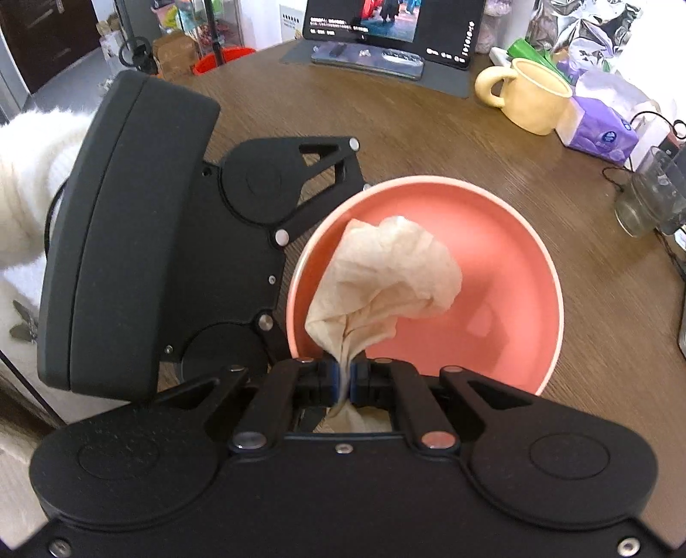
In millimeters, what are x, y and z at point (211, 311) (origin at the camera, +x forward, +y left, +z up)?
(120, 53, -16)

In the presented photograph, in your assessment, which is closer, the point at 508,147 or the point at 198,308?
the point at 198,308

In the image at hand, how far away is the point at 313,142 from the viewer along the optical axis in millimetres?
151

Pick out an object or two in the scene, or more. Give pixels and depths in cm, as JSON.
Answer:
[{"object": "beige cloth", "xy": [386, 275], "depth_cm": 10.8}, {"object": "wooden tabletop", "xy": [386, 129], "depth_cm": 32.8}, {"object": "bowl", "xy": [493, 275], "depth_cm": 16.8}]

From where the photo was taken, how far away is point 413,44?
40.1 centimetres

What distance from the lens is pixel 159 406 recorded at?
61 mm

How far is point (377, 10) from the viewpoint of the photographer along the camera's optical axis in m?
0.378

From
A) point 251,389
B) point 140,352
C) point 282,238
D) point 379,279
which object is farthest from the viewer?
point 282,238

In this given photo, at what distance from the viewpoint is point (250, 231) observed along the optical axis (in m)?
0.131

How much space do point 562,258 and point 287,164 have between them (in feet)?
0.899

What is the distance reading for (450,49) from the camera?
0.390 metres

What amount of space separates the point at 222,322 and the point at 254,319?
1.5 cm

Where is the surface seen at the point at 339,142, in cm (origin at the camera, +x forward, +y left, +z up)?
(16.1, 0.2, 6.9)

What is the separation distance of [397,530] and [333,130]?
13.73 inches

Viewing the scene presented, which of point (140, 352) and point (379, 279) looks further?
point (379, 279)

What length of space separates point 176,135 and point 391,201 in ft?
0.350

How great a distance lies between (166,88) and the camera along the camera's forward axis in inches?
2.47

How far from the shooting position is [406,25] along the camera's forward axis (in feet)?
1.257
